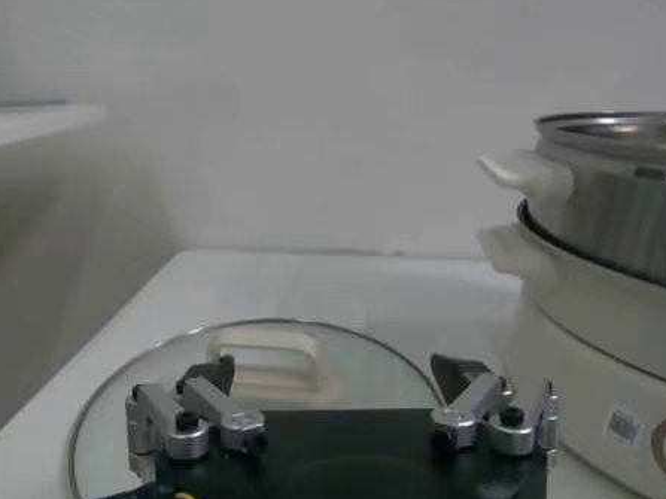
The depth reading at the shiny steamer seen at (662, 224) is 27.0 cm.
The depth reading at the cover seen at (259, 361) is 36.8 cm.
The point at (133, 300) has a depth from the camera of 57.3 cm.
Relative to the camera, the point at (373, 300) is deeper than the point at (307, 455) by 43.8 cm.
